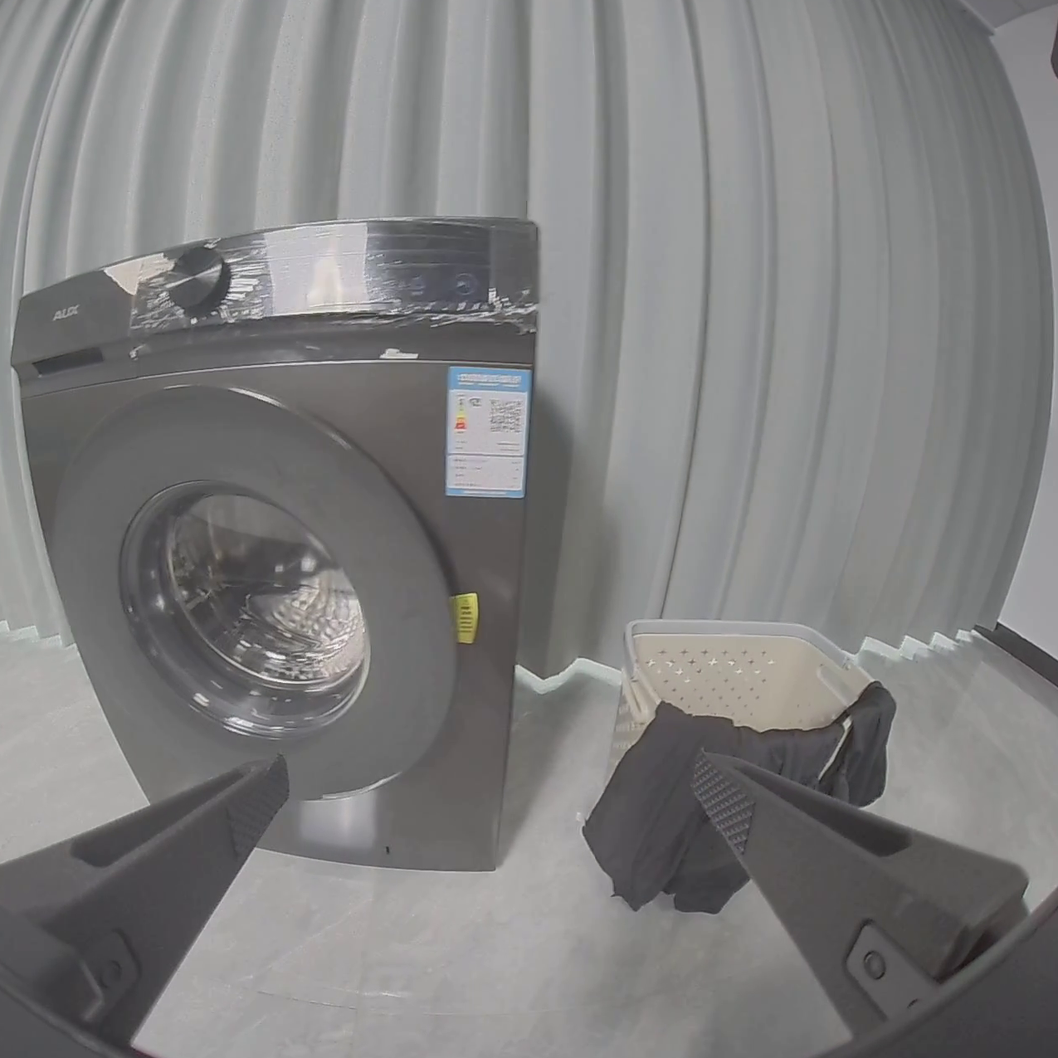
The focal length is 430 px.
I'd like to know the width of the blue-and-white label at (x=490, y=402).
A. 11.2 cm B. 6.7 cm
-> B
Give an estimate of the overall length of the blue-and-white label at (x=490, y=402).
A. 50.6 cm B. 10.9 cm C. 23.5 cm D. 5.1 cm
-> B
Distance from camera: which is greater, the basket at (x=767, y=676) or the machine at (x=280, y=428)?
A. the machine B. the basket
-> B
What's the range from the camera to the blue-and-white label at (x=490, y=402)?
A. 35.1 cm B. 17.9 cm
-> A
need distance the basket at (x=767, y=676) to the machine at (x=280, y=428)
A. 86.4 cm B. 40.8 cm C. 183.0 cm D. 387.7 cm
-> A
